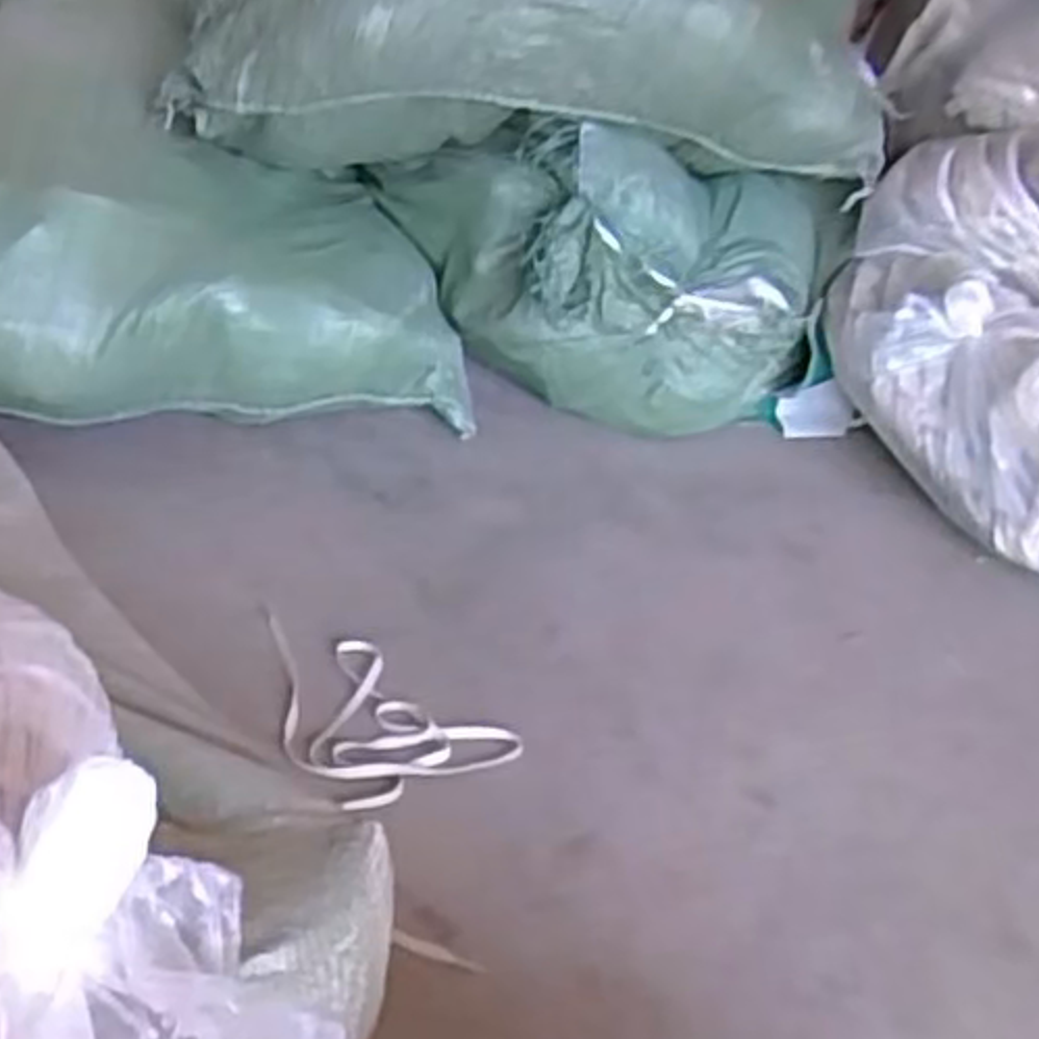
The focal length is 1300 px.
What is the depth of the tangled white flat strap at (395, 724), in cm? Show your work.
Edges: (268, 615), (504, 765)
True span ≈ 22.4 cm
Span in pixels = √((504 - 268)² + (765 - 615)²) = 280 px
Depth = focal length · true span / span in pixels = 1300 · 22.4 / 280 = 104.0 cm
